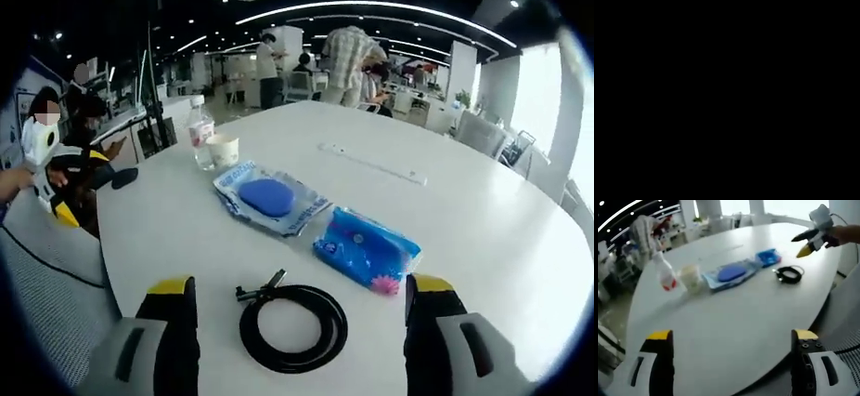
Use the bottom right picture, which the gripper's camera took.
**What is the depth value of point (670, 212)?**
3555 mm.

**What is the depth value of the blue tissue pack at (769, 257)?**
434 mm.

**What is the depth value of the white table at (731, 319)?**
268 mm.

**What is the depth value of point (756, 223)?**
1291 mm.

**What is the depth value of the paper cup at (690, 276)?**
309 mm.

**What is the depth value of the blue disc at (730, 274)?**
389 mm.

